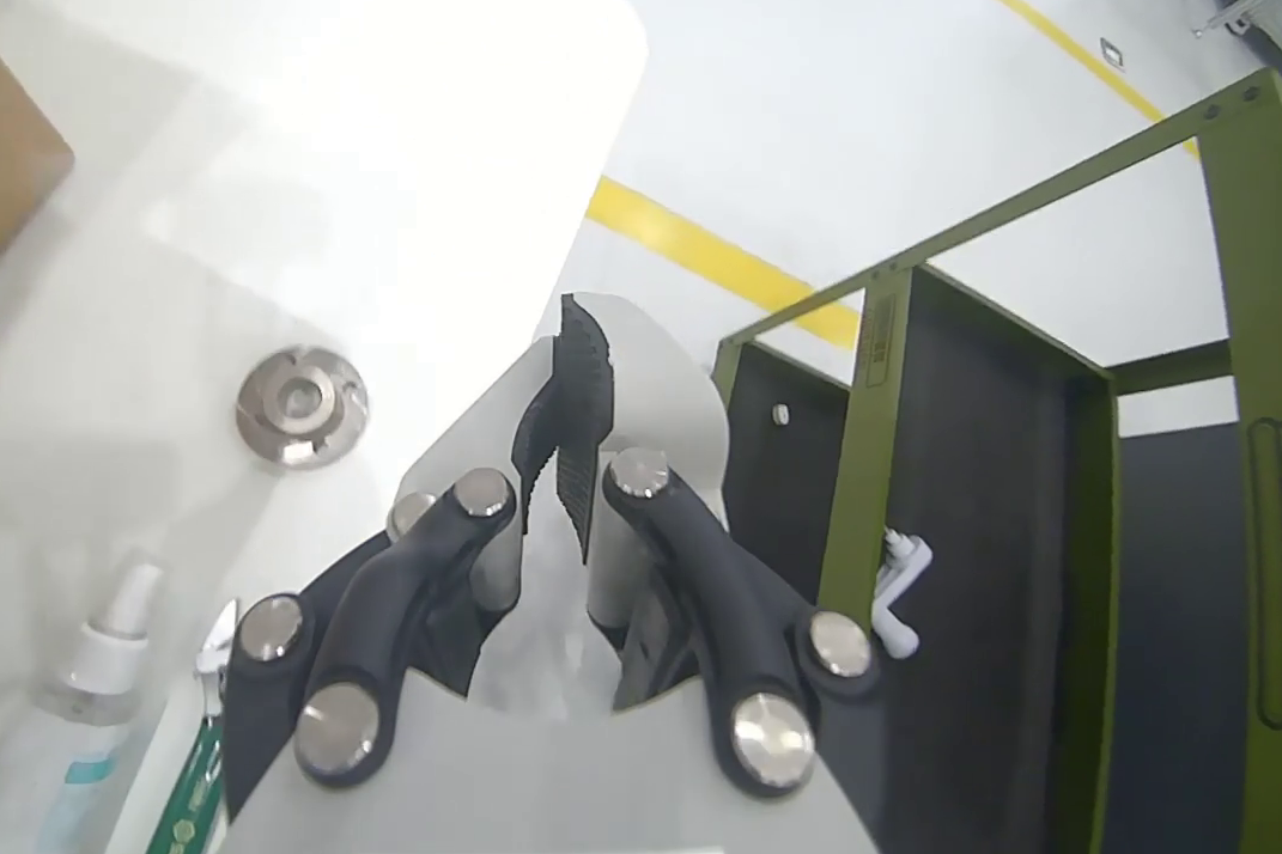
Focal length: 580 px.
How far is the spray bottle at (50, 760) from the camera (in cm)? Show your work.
True size ≈ 3.7 cm
Edge pixels: (4, 741), (104, 783)
Size in the image = √((104 - 4)² + (783 - 741)²) = 108 px
Distance = focal length × true size / size in the image = 580 × 3.7 / 108 = 19.9 cm
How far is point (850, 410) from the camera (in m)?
0.597
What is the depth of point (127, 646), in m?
0.209
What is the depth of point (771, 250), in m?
1.154
